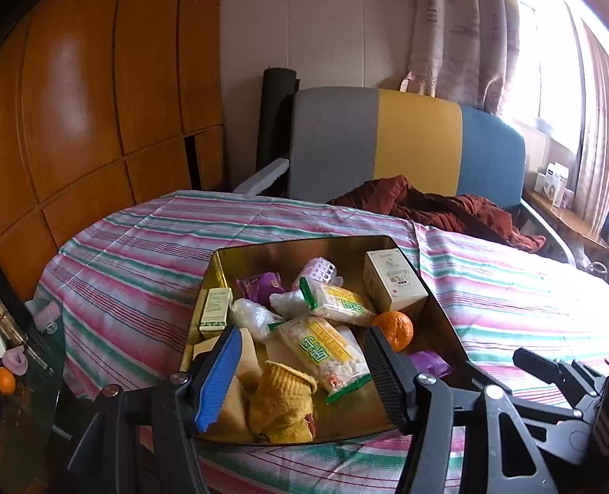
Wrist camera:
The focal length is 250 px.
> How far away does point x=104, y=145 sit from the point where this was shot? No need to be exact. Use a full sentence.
The z-distance from the camera to point x=104, y=145 is 60 cm.
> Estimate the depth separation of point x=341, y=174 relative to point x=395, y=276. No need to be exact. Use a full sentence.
The additional distance from the camera to point x=341, y=174, beyond point x=395, y=276, is 75 cm.
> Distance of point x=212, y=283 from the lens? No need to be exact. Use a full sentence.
Judging by eye, point x=212, y=283 is 33 cm from the camera.
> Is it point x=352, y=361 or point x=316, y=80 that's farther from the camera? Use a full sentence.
In terms of distance to the camera, between point x=352, y=361 and point x=316, y=80 the larger belongs to point x=316, y=80.
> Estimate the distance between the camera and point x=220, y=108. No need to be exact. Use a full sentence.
Point x=220, y=108 lies at roughly 125 cm from the camera.
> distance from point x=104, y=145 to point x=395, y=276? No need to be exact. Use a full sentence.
The straight-line distance between point x=104, y=145 and point x=395, y=276 is 96 cm.
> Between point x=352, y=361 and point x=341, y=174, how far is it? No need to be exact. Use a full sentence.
The segment joining point x=341, y=174 and point x=352, y=361 has a length of 95 cm.
